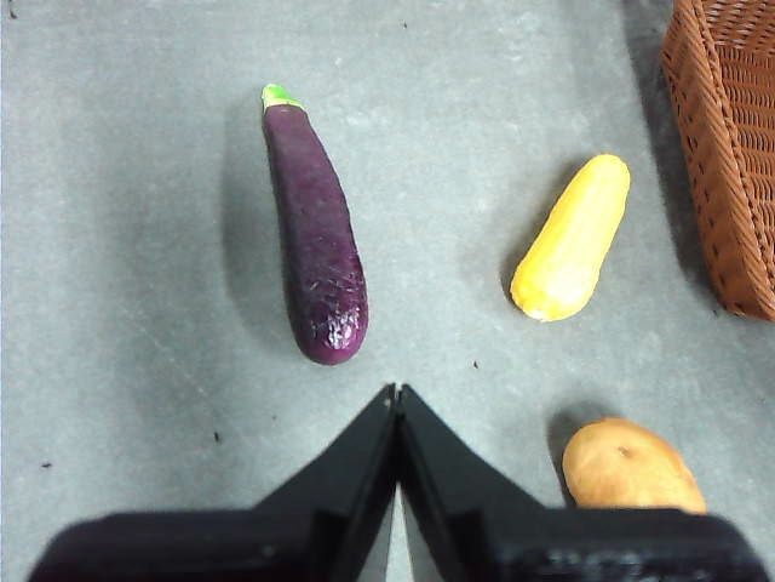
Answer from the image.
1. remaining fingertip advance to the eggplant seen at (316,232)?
approximately 0.162 m
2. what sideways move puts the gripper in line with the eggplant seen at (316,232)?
left by 0.041 m
